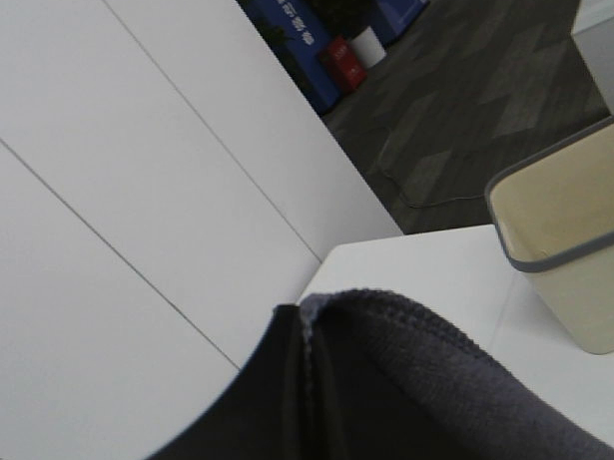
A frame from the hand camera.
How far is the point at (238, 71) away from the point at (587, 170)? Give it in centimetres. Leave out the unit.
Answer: 98
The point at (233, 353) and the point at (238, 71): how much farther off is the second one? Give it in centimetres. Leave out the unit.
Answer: 21
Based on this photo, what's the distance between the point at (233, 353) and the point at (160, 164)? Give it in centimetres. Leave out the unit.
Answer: 50
